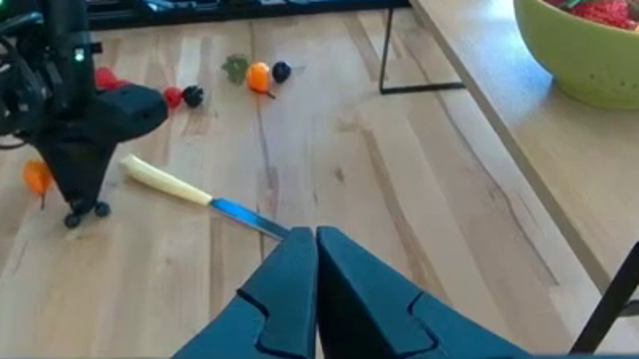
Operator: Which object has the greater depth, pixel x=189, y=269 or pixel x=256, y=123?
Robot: pixel x=256, y=123
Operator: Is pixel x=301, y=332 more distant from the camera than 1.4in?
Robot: yep
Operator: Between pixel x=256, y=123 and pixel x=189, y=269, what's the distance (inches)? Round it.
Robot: Straight line: 8in.
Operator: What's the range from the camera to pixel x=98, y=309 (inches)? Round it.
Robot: Maybe 16in.
